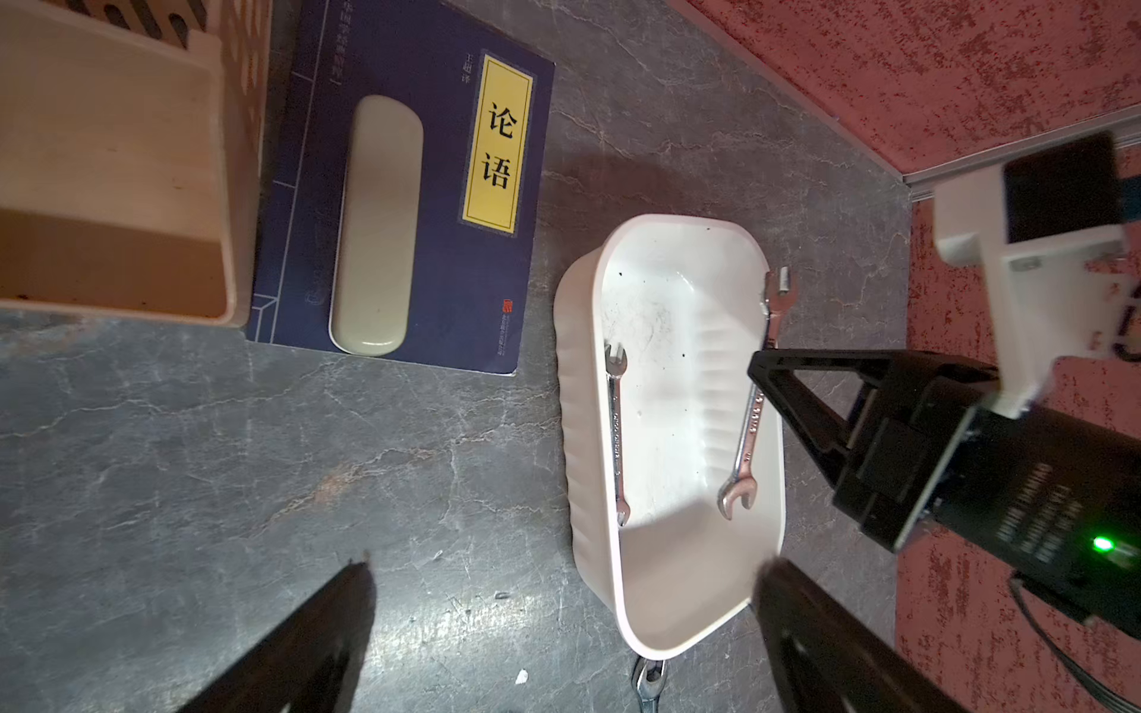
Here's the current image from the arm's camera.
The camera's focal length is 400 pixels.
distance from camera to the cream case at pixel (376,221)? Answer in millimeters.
approx. 169 millimeters
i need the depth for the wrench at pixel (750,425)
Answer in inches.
approx. 10.6 inches
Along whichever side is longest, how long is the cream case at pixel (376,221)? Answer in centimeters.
approx. 10.6 centimeters
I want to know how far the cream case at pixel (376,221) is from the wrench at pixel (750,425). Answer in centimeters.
approx. 24.7 centimeters
